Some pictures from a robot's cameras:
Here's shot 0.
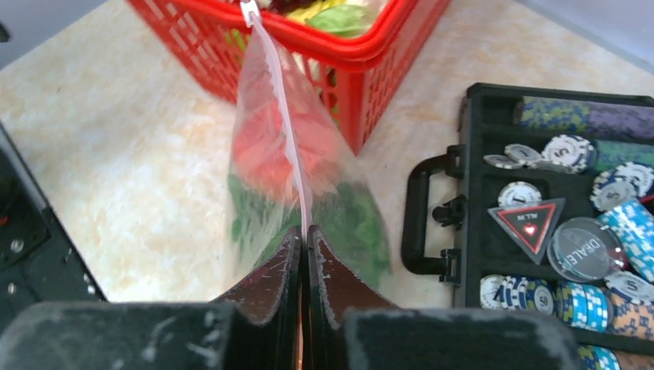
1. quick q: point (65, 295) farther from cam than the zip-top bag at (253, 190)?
Yes.
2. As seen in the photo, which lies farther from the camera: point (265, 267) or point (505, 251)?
Point (505, 251).
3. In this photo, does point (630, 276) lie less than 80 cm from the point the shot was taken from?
Yes.
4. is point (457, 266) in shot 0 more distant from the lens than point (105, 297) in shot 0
No.
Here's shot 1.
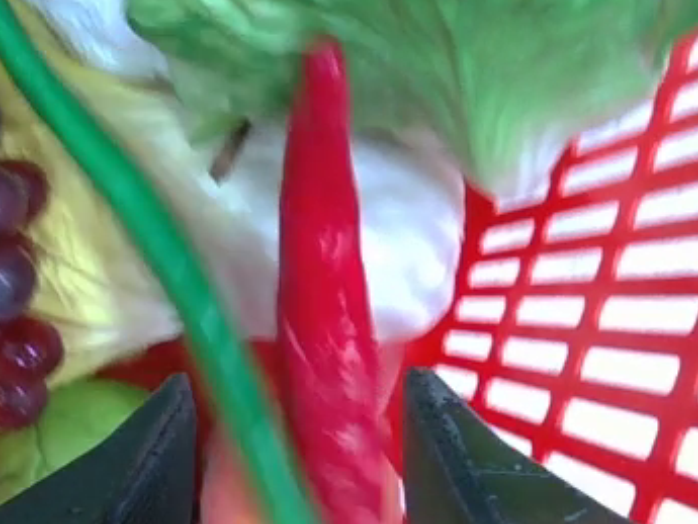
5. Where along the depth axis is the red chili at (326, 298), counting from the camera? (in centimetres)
18.2 cm.
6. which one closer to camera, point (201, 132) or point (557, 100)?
Point (557, 100).
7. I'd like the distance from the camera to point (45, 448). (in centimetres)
25.9 cm.
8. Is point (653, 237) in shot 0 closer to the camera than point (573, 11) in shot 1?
No.
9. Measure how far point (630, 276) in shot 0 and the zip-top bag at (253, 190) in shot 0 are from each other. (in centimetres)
35.6 cm.
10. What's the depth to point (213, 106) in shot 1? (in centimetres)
20.6 cm.
